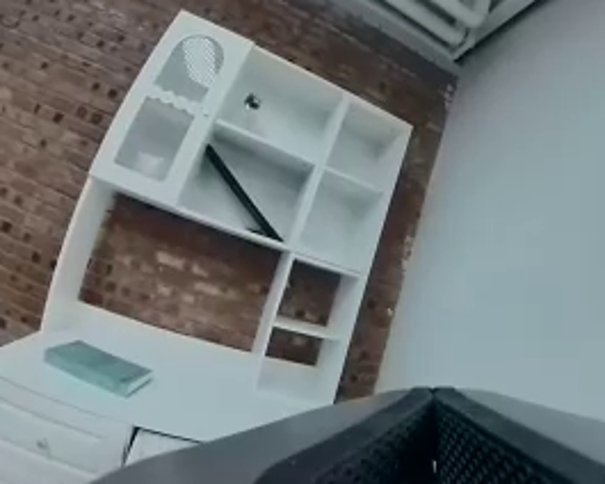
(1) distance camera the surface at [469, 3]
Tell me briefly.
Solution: From where the picture was taken, the surface at [469, 3] is about 1.44 metres away.
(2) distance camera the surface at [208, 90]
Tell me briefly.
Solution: From where the picture was taken, the surface at [208, 90] is about 1.18 metres away.
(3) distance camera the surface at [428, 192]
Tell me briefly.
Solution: From where the picture was taken, the surface at [428, 192] is about 1.69 metres away.
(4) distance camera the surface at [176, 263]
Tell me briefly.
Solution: From where the picture was taken, the surface at [176, 263] is about 1.45 metres away.
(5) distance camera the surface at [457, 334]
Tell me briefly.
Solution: From where the picture was taken, the surface at [457, 334] is about 1.13 metres away.
